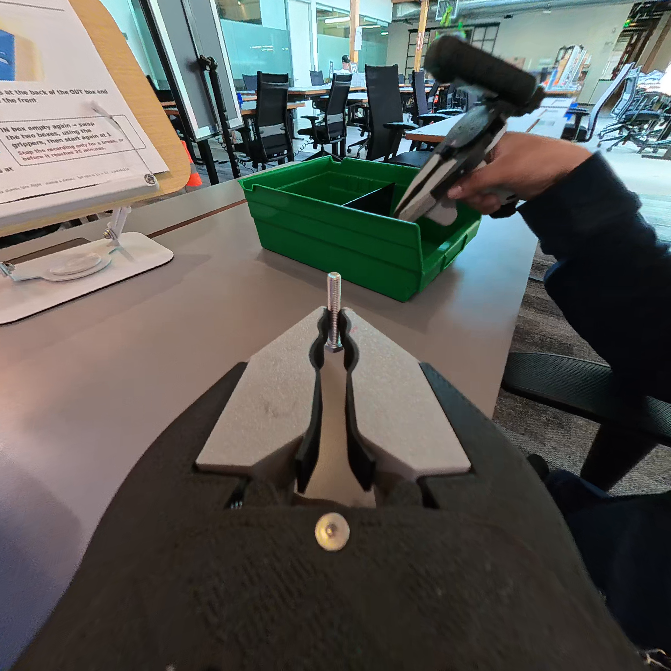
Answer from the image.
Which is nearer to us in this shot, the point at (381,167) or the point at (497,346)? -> the point at (497,346)
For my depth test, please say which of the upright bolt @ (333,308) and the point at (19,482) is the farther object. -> the point at (19,482)
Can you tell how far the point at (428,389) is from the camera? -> 3.3 inches
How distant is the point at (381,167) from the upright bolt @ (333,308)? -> 17.2 inches
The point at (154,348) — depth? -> 11.7 inches
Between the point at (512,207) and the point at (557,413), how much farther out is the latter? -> 29.1 inches
